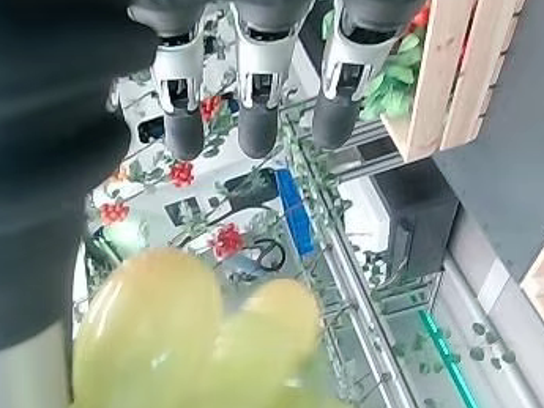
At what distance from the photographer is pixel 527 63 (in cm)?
74.7

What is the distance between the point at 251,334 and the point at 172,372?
0.020m

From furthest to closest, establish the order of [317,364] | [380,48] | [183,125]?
[183,125] → [380,48] → [317,364]

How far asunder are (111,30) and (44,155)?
0.016m

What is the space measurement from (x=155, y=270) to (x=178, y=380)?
0.023 m

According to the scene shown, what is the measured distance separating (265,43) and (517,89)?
27.76 inches

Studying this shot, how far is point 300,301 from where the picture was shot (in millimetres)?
115

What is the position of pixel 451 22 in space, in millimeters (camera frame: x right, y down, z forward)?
(222, -225, 718)

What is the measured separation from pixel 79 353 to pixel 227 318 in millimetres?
32

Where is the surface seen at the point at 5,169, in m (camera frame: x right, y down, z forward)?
(-0.028, -0.004, 0.050)

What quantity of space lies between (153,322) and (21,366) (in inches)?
1.47

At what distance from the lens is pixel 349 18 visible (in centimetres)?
14.6

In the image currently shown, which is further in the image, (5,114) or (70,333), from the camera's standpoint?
(70,333)

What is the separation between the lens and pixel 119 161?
63 millimetres

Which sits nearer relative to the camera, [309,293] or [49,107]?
[49,107]

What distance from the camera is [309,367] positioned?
0.363 ft

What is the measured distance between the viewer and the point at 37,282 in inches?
2.31

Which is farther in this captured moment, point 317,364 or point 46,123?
point 317,364

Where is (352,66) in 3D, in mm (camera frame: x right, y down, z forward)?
(23, -40, 163)

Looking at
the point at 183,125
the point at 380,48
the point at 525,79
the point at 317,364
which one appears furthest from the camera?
the point at 525,79

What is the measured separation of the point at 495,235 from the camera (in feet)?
3.191

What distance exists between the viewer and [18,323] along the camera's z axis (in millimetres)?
58

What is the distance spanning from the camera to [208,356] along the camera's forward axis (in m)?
0.101
